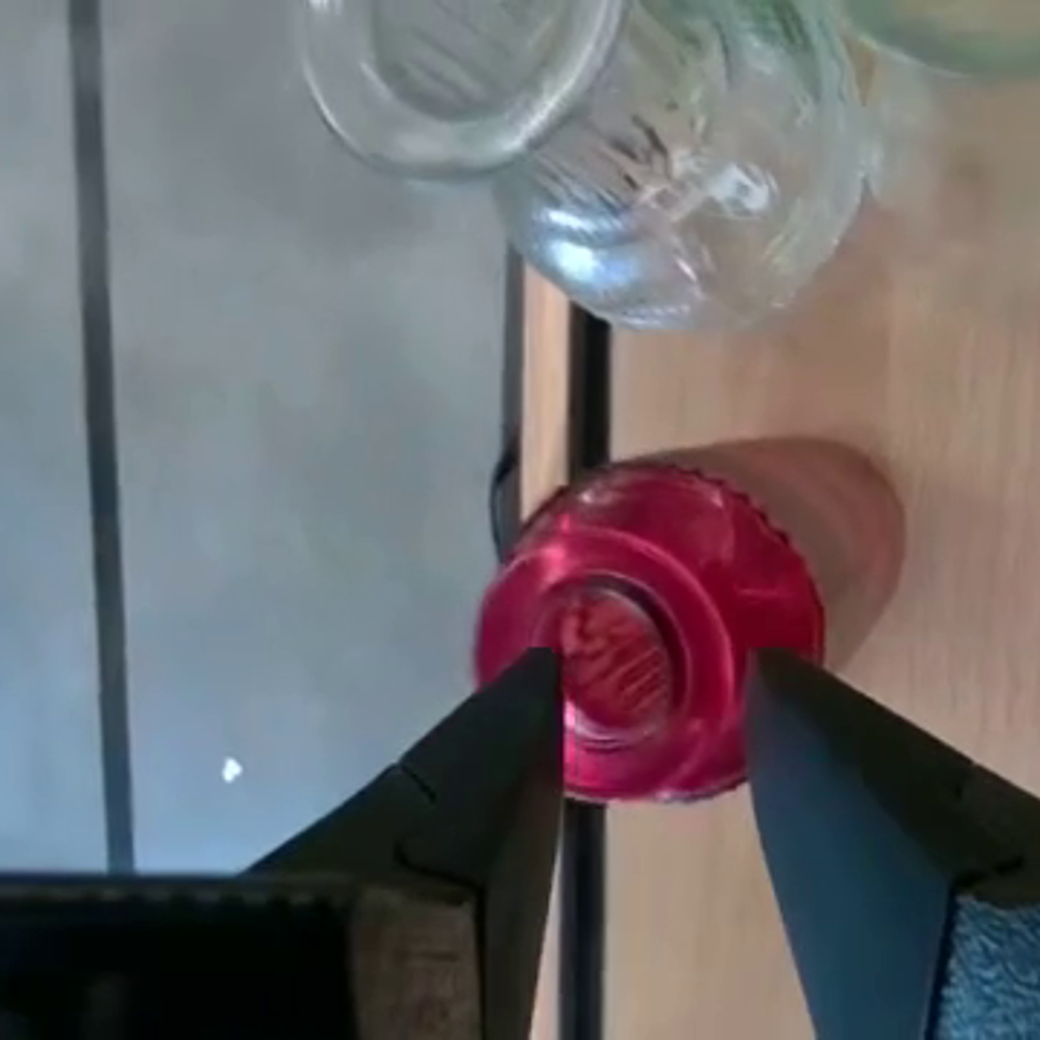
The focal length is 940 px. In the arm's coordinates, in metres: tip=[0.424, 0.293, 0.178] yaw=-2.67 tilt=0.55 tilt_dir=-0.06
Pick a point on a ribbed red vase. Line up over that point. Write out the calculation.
Ribbed red vase: pixel (712, 553)
Going straight down, the gripper lands at: (667, 692)
Gap right in the picture ~ 0.002 m
Gap up in the picture ~ 0.016 m
Picture right, in the arm's axes = (cos(yaw), sin(yaw)) = (cos(-2.67), sin(-2.67)) = (-0.891, -0.454)
Picture up, in the arm's axes = (-sin(yaw), cos(yaw)) = (0.454, -0.891)
Move = gap right * picture right + gap up * picture up = 0.002 * (-0.891, -0.454) + 0.016 * (0.454, -0.891) = (0.005, -0.015) m
Goal = tip + move = (0.424, 0.293) + (0.005, -0.015) = (0.429, 0.278) m
Length of the move = sqrt(0.005**2 + (-0.015)**2) = 0.016 m
Lined up already (within 0.02 m)? 0.016 < 0.02, so yes
